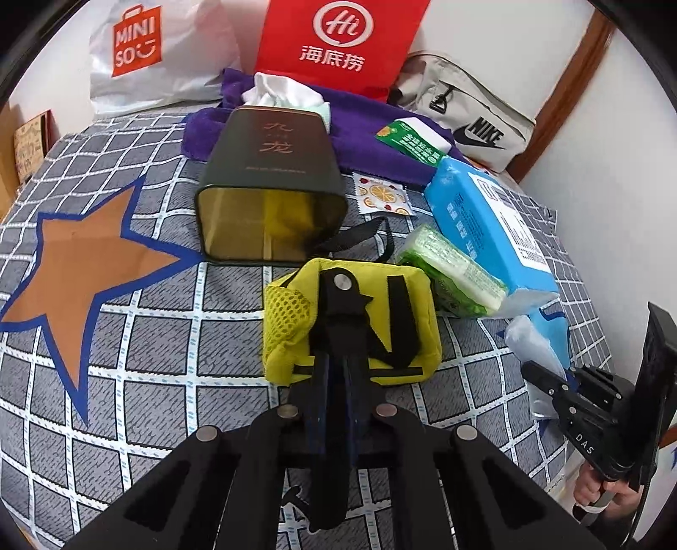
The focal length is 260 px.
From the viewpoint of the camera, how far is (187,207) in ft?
0.540

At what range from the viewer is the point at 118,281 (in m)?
0.123

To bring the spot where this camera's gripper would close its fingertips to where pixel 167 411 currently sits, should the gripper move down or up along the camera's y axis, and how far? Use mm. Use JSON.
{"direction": "down", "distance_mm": 24}

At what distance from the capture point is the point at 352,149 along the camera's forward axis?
0.218 m

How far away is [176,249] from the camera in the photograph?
0.147 m

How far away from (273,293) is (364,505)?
0.127 metres

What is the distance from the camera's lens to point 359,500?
10.5 cm

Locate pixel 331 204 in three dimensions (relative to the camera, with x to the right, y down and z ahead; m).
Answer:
(-0.001, -0.046, 0.128)

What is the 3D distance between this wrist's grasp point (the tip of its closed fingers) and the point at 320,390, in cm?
4.6

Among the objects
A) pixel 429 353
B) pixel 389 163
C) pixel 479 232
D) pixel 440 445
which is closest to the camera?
pixel 440 445

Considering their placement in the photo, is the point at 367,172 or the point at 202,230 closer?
the point at 202,230

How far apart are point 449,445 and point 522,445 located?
16.3 centimetres

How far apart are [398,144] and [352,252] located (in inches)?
8.56

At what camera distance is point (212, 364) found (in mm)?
120

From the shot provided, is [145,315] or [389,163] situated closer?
[145,315]

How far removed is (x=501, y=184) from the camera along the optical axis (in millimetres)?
417

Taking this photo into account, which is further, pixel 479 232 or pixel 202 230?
pixel 479 232

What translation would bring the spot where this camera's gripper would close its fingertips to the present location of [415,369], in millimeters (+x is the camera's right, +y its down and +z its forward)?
(46, 8, 8)

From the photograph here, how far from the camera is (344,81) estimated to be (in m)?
0.310

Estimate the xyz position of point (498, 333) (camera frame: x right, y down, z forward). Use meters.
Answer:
(0.144, 0.034, 0.193)

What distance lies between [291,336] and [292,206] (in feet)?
0.213

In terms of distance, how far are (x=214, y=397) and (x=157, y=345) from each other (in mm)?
43

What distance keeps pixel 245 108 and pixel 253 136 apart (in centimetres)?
5.7

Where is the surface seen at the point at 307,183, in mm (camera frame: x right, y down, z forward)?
(-13, -55, 121)

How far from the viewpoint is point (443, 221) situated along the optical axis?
235 mm

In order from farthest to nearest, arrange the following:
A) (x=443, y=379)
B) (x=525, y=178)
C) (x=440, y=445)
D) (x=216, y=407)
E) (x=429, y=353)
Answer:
(x=525, y=178) > (x=443, y=379) > (x=429, y=353) > (x=216, y=407) > (x=440, y=445)

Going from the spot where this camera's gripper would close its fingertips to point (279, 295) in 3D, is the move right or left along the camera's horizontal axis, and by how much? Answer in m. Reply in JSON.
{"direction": "left", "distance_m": 0.028}
